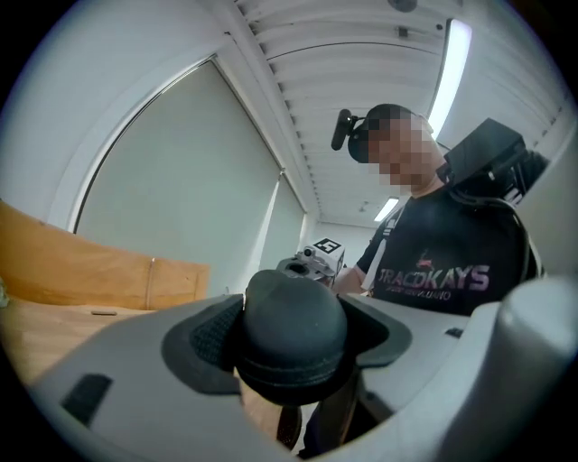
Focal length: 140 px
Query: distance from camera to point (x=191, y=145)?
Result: 0.766 metres
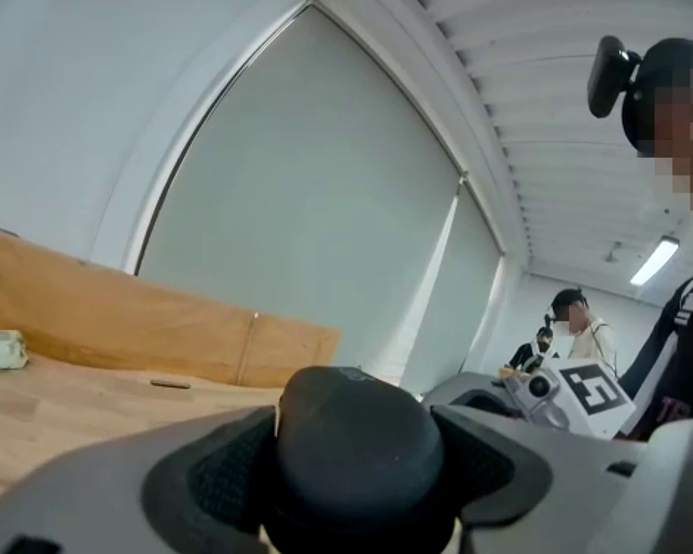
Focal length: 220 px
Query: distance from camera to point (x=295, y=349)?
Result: 0.834 metres
